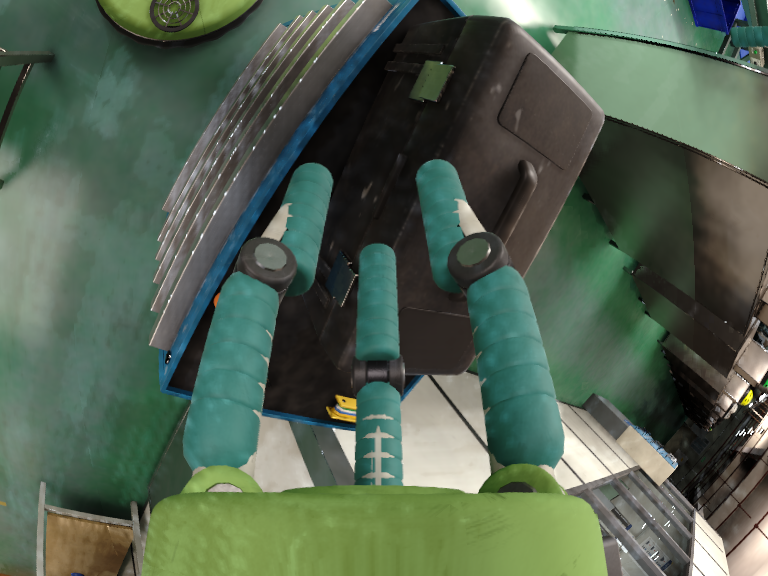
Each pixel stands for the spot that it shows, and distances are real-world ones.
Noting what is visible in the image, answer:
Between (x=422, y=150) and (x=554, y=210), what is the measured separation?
0.615ft

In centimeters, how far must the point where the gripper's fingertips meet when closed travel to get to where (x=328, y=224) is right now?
36.7

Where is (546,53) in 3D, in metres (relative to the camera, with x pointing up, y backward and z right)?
(0.225, -0.312, 0.156)

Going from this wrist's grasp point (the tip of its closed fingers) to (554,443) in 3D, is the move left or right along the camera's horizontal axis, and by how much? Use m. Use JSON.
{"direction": "right", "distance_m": 0.031}

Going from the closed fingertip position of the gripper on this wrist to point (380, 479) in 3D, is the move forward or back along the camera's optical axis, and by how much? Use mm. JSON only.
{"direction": "back", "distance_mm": 31}

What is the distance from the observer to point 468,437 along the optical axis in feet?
5.516

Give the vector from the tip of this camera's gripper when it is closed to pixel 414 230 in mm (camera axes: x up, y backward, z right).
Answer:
(32, -227, 31)

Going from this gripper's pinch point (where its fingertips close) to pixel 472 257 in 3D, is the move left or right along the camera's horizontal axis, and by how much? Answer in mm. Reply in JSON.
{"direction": "right", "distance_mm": 22}

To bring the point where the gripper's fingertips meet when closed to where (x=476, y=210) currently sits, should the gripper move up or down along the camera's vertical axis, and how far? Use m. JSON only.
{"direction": "up", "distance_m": 0.056}

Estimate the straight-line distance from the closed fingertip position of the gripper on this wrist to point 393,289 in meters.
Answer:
0.023

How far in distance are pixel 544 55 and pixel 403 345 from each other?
0.334 meters

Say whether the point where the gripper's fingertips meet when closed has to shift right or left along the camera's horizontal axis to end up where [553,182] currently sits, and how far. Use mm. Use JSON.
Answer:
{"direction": "right", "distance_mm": 192}

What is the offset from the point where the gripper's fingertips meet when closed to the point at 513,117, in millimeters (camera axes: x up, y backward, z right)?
(139, -204, 123)

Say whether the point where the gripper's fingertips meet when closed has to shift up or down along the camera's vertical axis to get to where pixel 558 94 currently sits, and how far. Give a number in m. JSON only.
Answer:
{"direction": "up", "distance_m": 0.175}

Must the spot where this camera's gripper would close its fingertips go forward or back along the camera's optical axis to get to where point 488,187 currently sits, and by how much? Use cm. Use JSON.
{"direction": "forward", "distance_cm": 23.8}

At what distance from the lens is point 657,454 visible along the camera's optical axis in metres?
3.487

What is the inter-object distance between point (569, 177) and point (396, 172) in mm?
208

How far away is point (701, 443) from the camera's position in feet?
58.573

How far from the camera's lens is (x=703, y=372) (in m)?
4.119

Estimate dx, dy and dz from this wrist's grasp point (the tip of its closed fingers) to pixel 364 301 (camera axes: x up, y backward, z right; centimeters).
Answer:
(-2.5, -0.3, -0.4)
